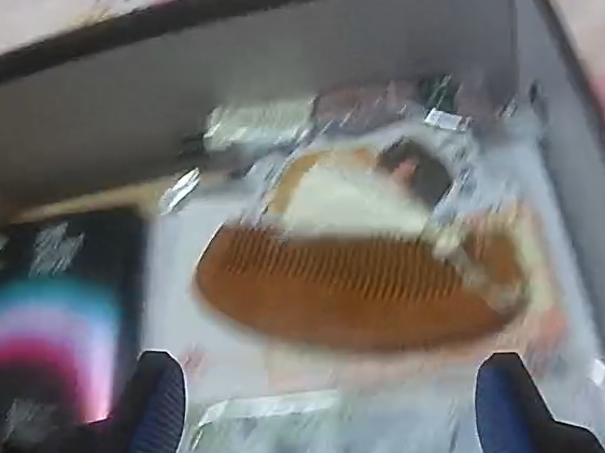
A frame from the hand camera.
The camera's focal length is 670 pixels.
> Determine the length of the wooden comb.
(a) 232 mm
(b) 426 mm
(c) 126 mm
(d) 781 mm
(c)
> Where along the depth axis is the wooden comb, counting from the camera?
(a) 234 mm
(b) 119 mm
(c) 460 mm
(a)
